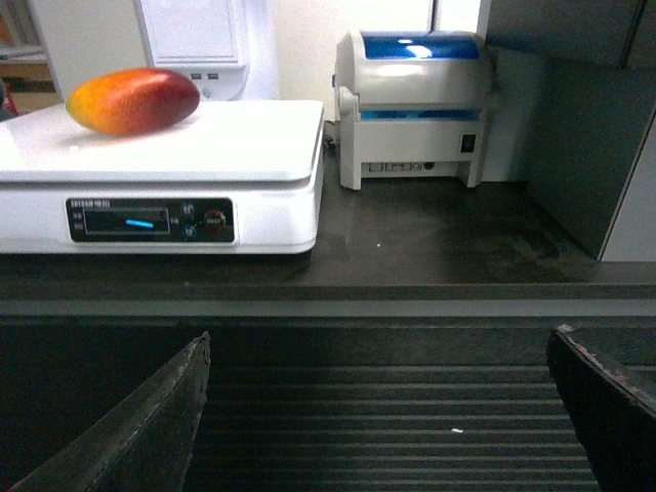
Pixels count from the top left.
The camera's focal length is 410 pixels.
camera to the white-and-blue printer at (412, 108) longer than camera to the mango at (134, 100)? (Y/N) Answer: Y
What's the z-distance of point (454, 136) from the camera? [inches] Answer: 18.6 inches
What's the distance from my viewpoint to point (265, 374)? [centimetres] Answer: 37.3 centimetres
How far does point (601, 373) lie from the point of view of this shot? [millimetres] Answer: 83 millimetres
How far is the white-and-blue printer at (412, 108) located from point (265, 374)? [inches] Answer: 12.6 inches
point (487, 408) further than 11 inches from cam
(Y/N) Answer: Y
